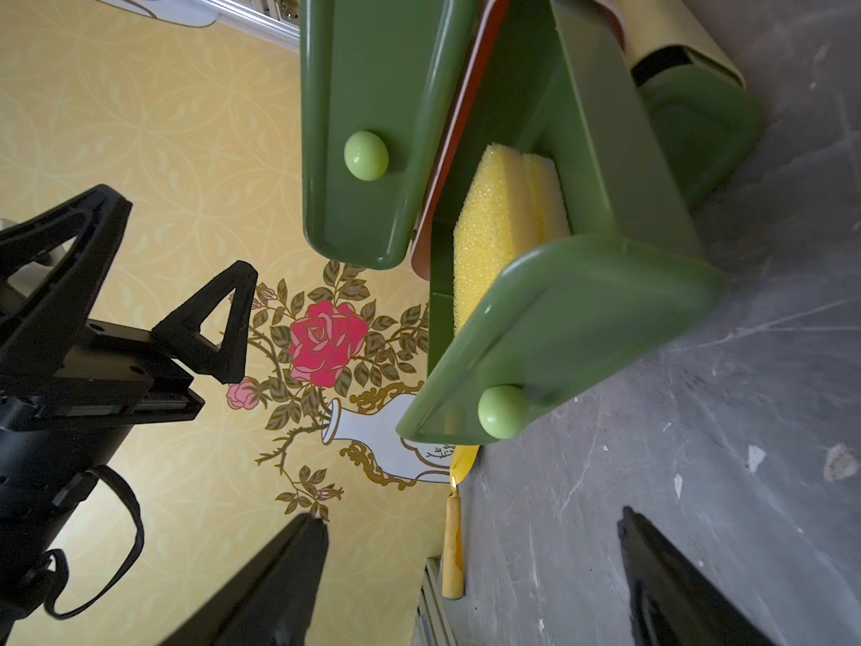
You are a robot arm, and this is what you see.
[request] A curtain is lowered over the photo from its top edge. Which of the yellow trowel or the yellow sponge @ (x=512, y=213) gets covered first?
(A) the yellow trowel
(B) the yellow sponge
[reply] B
[request] Scanning the picture right to left like Arabic text, which would you reach first, the yellow sponge or the round green knob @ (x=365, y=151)?
(A) the yellow sponge
(B) the round green knob
[reply] A
[request] If the lens is focused on the yellow trowel, should I tell the photographer to turn the focus nearer or farther to sharpen the round green knob?
(A) nearer
(B) farther
[reply] A
[request] If the wrist camera rolled 180 degrees about its lens axis, on which side of the round green knob would the yellow sponge appear, left or right?
(A) right
(B) left
[reply] B
[request] Pulled directly away from the camera, would the yellow trowel lead the way ahead of the yellow sponge?
(A) yes
(B) no
[reply] A
